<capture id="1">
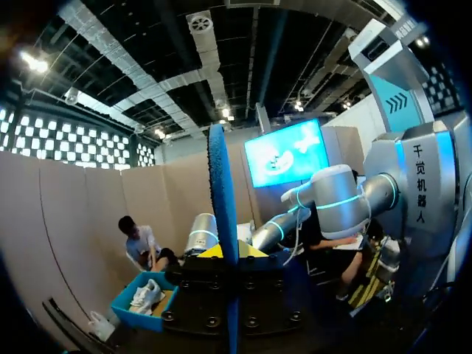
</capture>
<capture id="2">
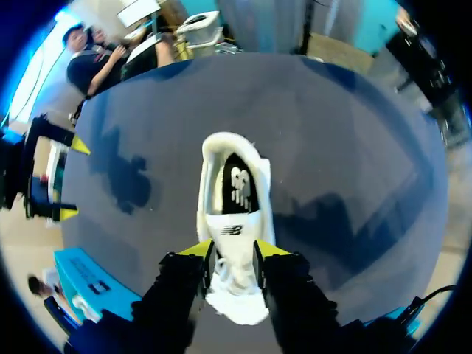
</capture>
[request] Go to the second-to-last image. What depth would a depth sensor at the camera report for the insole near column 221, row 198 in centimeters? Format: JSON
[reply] {"answer_cm": 7}
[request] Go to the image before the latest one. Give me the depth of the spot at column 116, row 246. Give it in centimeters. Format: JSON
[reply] {"answer_cm": 159}
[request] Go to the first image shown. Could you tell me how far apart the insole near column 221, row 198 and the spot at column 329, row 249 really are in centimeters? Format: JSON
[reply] {"answer_cm": 139}
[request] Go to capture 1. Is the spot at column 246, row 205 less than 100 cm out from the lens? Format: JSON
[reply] {"answer": false}
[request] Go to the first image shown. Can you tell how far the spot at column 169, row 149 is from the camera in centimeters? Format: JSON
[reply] {"answer_cm": 747}
